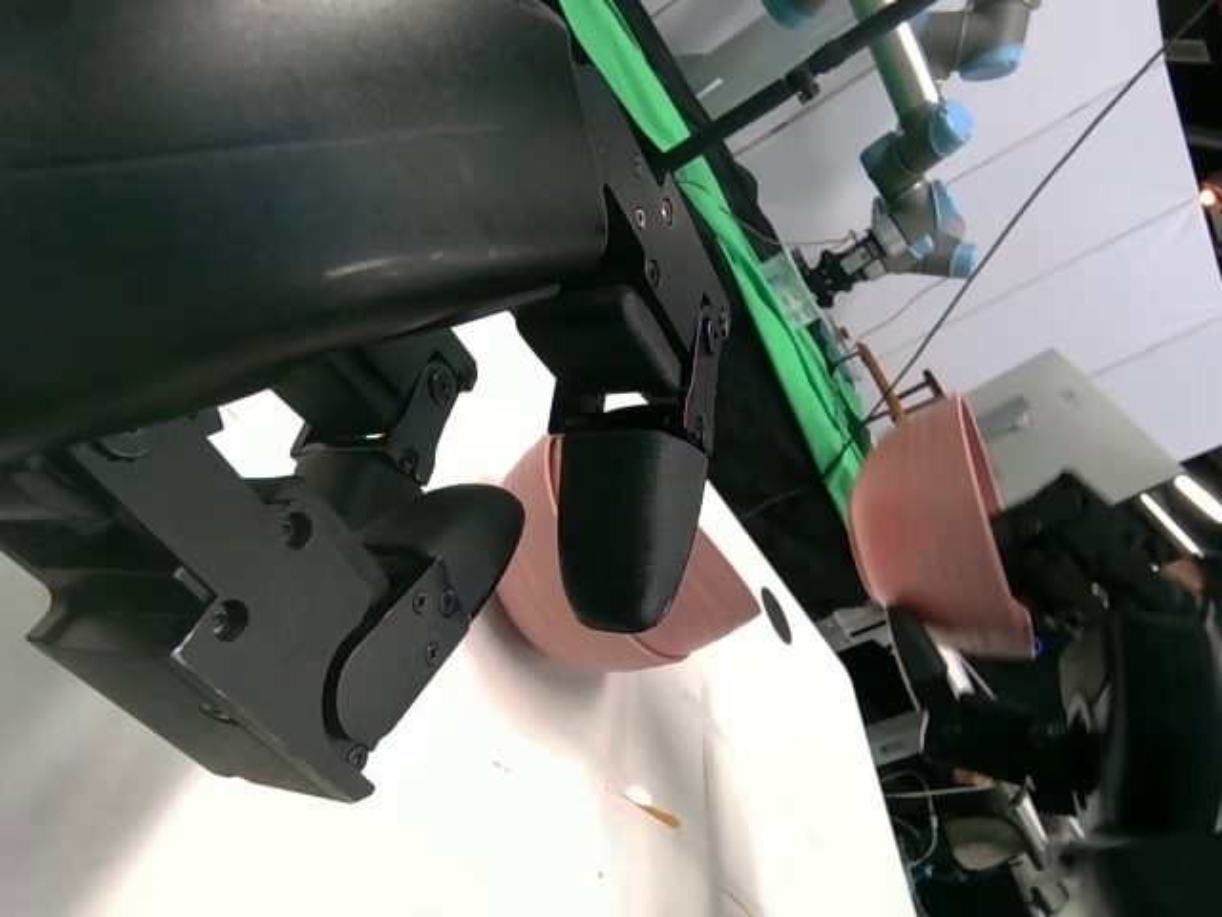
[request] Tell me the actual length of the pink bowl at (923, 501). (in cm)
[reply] 10.0
